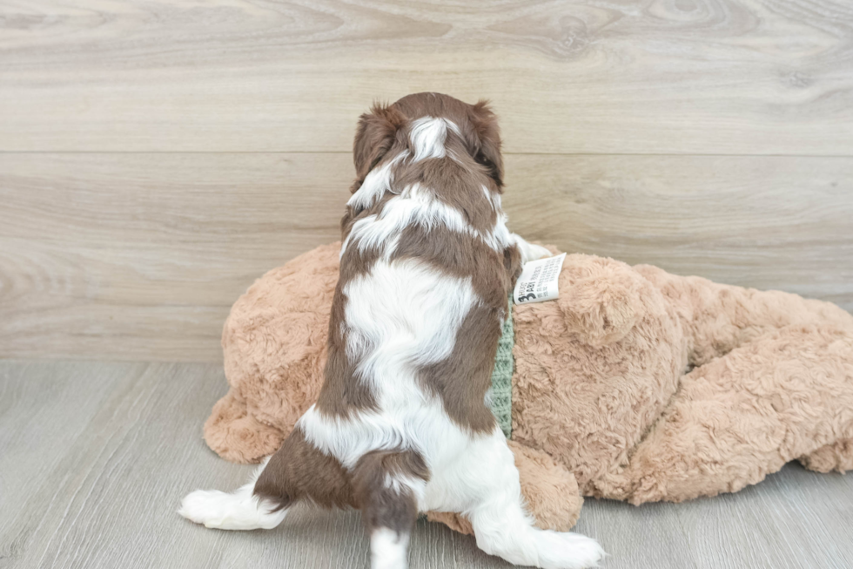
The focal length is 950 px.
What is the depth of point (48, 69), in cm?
72.1
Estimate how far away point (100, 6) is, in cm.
70.1
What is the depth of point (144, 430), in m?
0.72
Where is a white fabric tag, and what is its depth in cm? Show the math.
Pixel: (539, 281)
Edge pixels: (516, 303), (565, 254)
Size in pixels = sqrt((565 - 516)^2 + (303 - 254)^2) = 69 px
Real size: about 4.5 cm
Depth = focal length * real size / size in pixels = 950 * 4.5 / 69 = 62.0 cm
